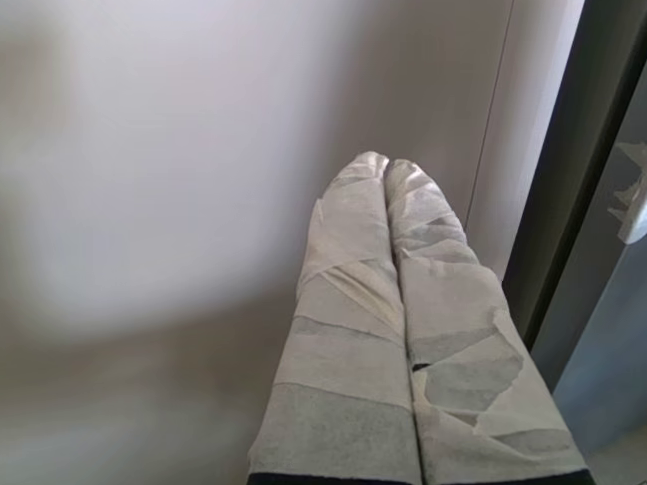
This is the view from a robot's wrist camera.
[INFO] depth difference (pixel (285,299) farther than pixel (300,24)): 16 centimetres
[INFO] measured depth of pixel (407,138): 46 centimetres
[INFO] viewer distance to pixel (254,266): 47 centimetres
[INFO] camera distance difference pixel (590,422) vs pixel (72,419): 40 centimetres
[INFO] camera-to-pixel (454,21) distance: 41 centimetres
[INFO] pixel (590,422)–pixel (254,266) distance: 64 centimetres
